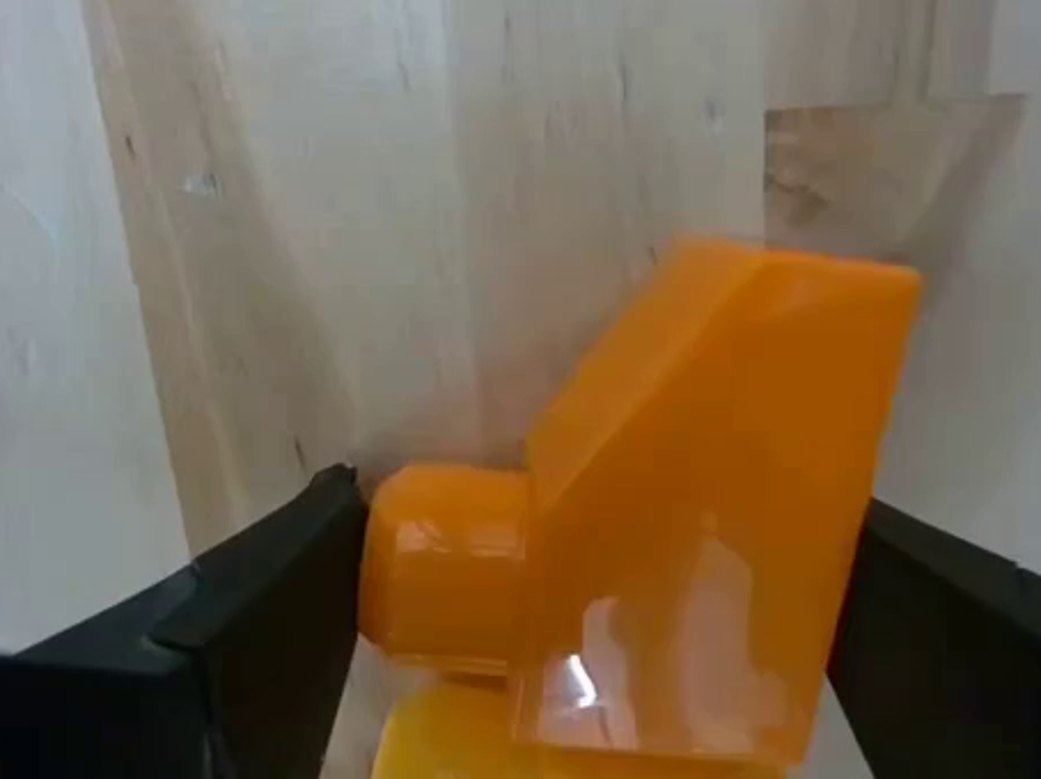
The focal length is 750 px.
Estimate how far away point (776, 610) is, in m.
0.09
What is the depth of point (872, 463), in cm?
8.4
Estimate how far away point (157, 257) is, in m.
0.10
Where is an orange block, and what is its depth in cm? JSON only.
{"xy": [691, 505], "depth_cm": 8.5}
